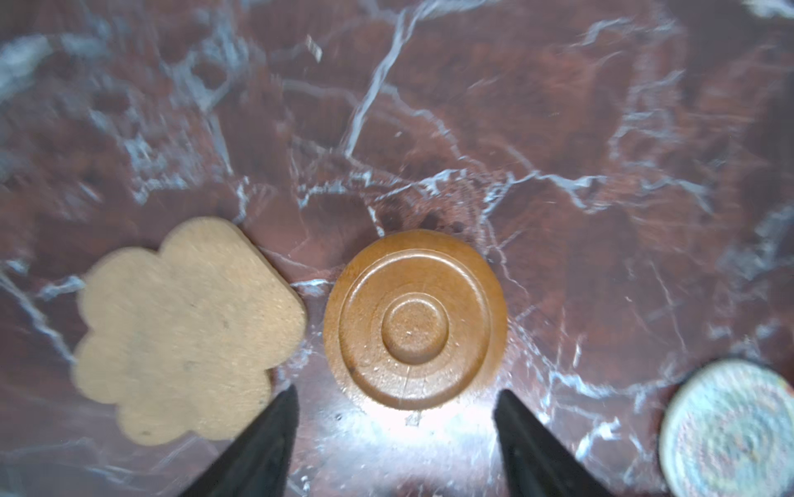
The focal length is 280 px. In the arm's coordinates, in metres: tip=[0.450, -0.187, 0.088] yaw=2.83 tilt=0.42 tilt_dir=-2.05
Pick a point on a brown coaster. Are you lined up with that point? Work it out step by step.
Brown coaster: at (414, 334)
Where the gripper would land: (384, 333)
Gap right in the image ≈ 0.020 m
Gap up in the image ≈ -0.002 m
Image right, in the arm's axes = (cos(yaw), sin(yaw)) = (cos(2.83), sin(2.83)) = (-0.952, 0.307)
Image up, in the arm's axes = (-sin(yaw), cos(yaw)) = (-0.307, -0.952)
Move = gap right × image right + gap up × image up = 0.020 × (-0.952, 0.307) + (-0.002) × (-0.307, -0.952) = (-0.018, 0.008) m
New position = tip + move = (0.450, -0.187) + (-0.018, 0.008) = (0.432, -0.179) m
Distance to move = √((-0.018)² + 0.008²) = 0.01970 m
Lined up (within 0.02 m)? 0.01970 < 0.02, so yes
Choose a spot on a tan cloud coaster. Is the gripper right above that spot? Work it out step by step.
Tan cloud coaster: at (194, 316)
Where the gripper would land: (384, 333)
Gap right in the image ≈ -0.107 m
Gap up in the image ≈ 0.012 m
Image right, in the arm's axes = (cos(yaw), sin(yaw)) = (cos(2.83), sin(2.83)) = (-0.952, 0.307)
Image up, in the arm's axes = (-sin(yaw), cos(yaw)) = (-0.307, -0.952)
Move = gap right × image right + gap up × image up = -0.107 × (-0.952, 0.307) + 0.012 × (-0.307, -0.952) = (0.098, -0.044) m
New position = tip + move = (0.450, -0.187) + (0.098, -0.044) = (0.548, -0.231) m
Distance to move = √(0.098² + (-0.044)²) = 0.107 m
Lined up (within 0.02 m)? 0.107 ≥ 0.02, so no
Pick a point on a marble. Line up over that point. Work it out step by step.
Marble: at (580, 135)
Where the gripper would land: (384, 333)
Gap right in the image ≈ 0.123 m
Gap up in the image ≈ 0.112 m
Image right, in the arm's axes = (cos(yaw), sin(yaw)) = (cos(2.83), sin(2.83)) = (-0.952, 0.307)
Image up, in the arm's axes = (-sin(yaw), cos(yaw)) = (-0.307, -0.952)
Move = gap right × image right + gap up × image up = 0.123 × (-0.952, 0.307) + 0.112 × (-0.307, -0.952) = (-0.151, -0.069) m
New position = tip + move = (0.450, -0.187) + (-0.151, -0.069) = (0.299, -0.256) m
Distance to move = √((-0.151)² + (-0.069)²) = 0.166 m
Lined up to begin with (within 0.02 m)? 0.166 ≥ 0.02, so no
